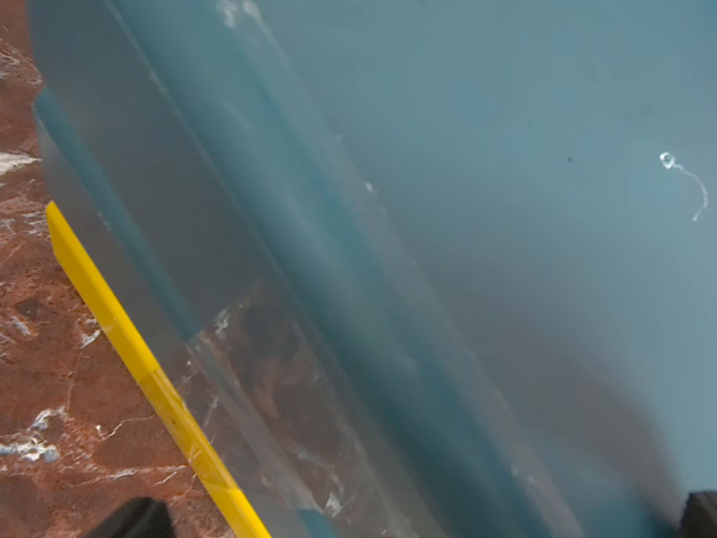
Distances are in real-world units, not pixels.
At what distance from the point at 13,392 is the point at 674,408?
25.7 cm

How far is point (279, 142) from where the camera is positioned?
6.8cm

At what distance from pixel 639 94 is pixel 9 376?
0.267 metres

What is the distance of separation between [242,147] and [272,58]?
1.2 centimetres

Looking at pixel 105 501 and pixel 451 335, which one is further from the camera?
pixel 105 501

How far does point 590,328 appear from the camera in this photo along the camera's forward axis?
98 millimetres

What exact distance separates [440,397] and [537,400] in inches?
1.21

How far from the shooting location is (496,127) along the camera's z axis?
98 mm

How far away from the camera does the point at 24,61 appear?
28.2 centimetres

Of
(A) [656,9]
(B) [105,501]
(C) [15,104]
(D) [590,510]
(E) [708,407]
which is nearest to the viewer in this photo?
(D) [590,510]

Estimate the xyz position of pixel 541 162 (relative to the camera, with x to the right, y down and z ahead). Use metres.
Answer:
(0.037, -0.020, 0.102)

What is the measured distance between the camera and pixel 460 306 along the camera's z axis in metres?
0.085

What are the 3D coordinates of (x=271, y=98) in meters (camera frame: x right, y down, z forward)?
(-0.011, -0.021, 0.068)

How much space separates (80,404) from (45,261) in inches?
2.52

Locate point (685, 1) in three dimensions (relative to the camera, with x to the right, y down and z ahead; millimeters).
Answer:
(103, -78, 149)

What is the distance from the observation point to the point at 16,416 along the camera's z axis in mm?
250

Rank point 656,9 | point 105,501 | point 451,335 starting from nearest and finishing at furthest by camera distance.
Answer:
point 451,335 < point 656,9 < point 105,501

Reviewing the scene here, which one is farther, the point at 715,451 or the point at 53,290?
the point at 53,290

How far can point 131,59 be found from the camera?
75 mm

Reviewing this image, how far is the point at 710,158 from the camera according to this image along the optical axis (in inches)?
5.27

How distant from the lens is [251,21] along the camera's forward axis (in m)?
0.070

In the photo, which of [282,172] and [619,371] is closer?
[282,172]

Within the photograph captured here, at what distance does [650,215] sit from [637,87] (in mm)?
34
